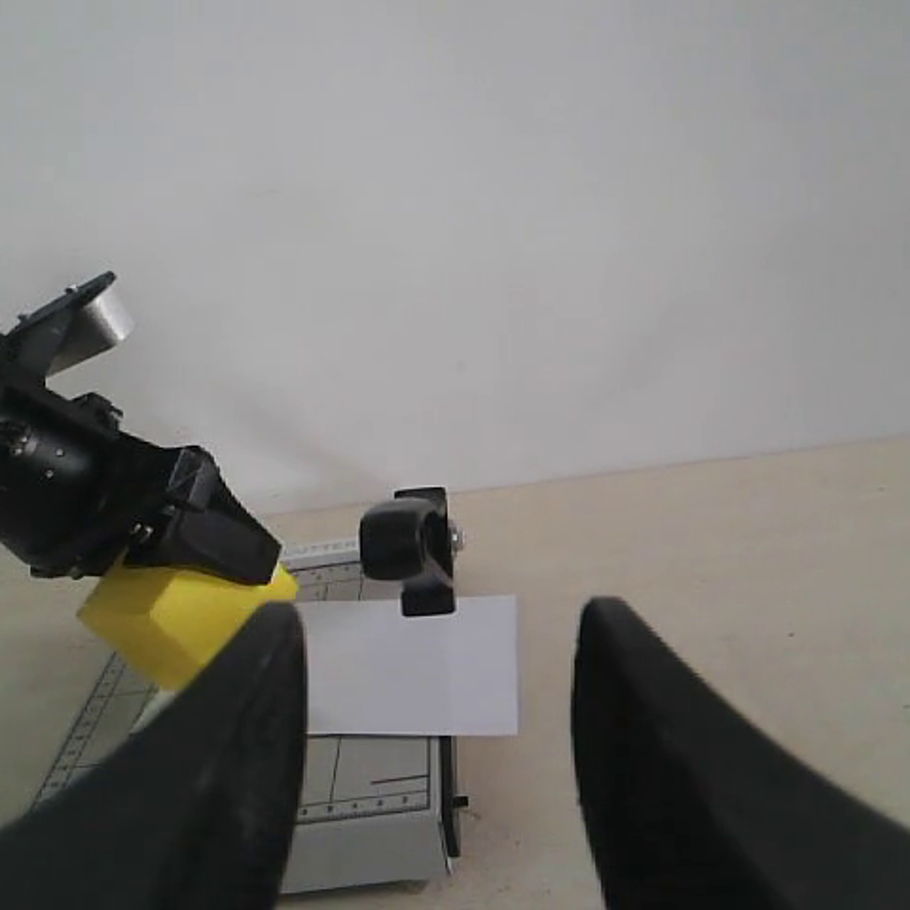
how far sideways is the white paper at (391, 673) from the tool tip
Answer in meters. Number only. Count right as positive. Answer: -0.022
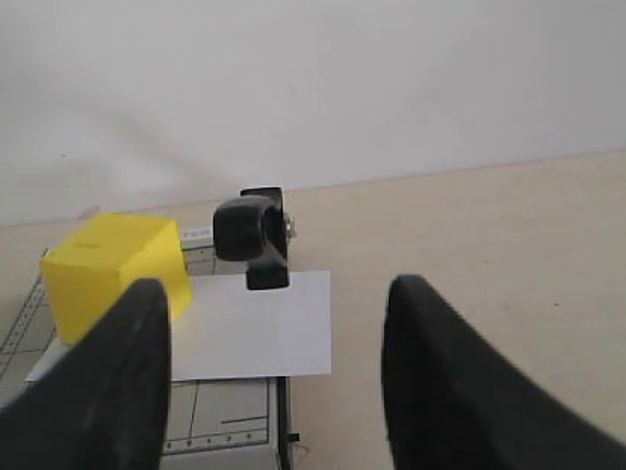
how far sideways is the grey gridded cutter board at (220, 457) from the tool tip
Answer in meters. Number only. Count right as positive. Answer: -0.027
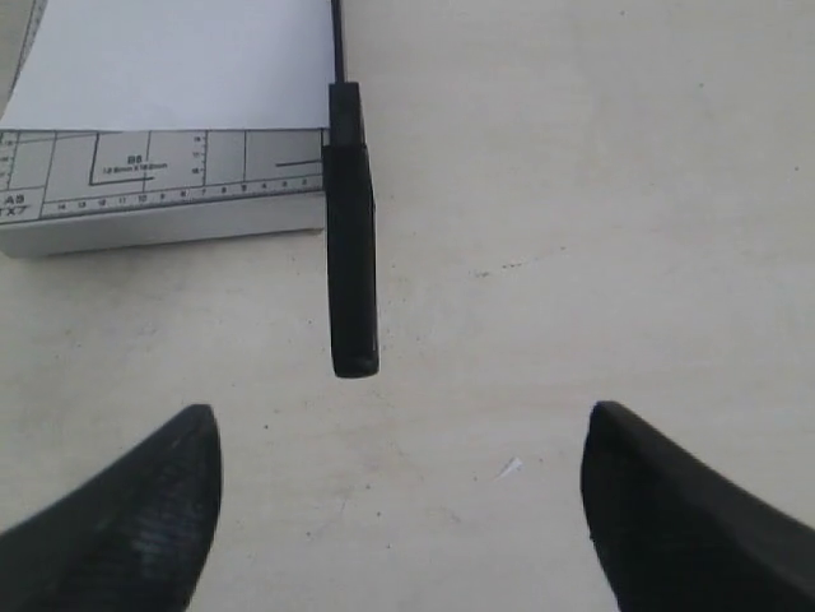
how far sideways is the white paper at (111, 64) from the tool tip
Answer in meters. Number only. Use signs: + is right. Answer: -0.161
